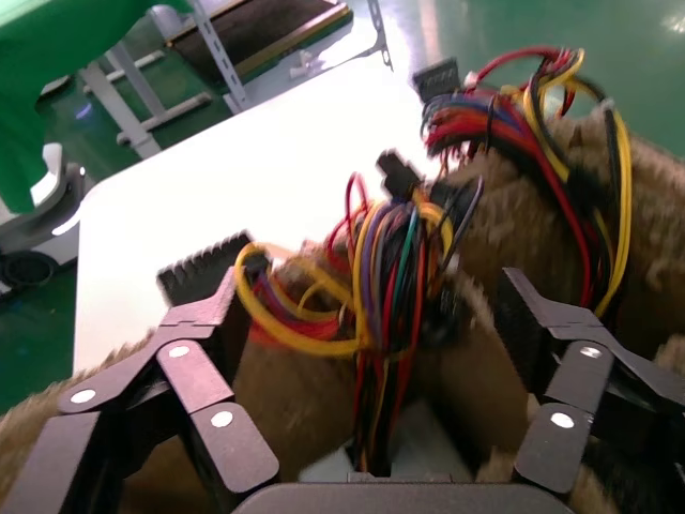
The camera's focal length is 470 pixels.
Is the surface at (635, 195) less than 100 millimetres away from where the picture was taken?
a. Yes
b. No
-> b
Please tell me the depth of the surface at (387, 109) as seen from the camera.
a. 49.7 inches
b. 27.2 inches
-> b
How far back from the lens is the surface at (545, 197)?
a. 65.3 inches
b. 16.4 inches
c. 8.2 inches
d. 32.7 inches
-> c
